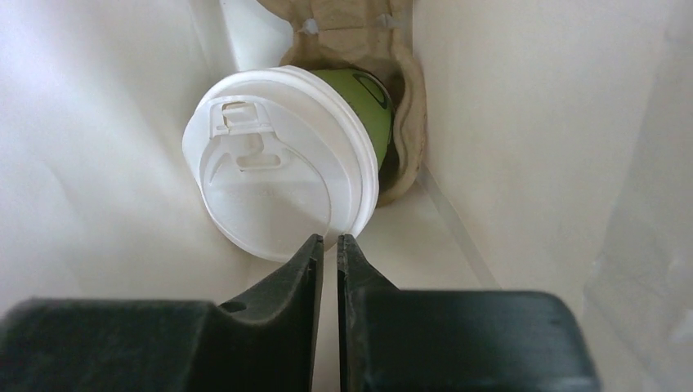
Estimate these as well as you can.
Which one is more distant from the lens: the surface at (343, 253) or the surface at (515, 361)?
surface at (343, 253)

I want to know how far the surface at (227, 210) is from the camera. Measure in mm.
160

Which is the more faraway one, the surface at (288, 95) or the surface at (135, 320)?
surface at (288, 95)

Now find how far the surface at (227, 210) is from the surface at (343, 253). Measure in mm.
70

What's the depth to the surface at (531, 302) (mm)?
34

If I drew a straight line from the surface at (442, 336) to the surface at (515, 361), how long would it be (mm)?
6

